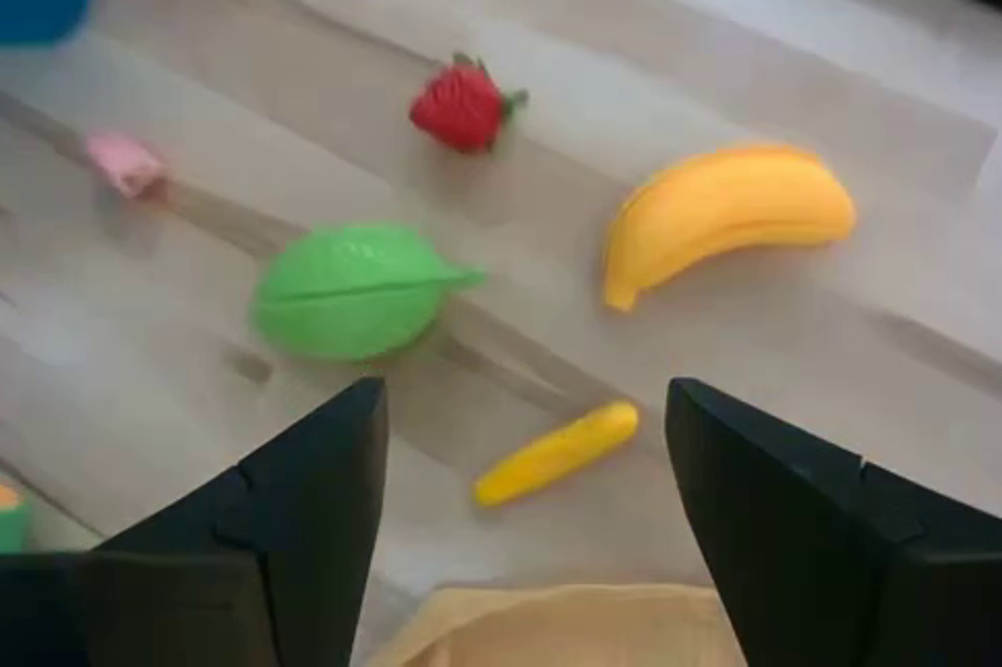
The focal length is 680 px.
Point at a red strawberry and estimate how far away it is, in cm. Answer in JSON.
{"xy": [460, 104], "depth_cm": 25.6}
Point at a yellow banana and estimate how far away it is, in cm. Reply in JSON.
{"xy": [727, 214], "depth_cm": 23.8}
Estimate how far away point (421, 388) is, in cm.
25.9
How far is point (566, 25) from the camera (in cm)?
29.2
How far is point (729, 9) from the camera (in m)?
0.288
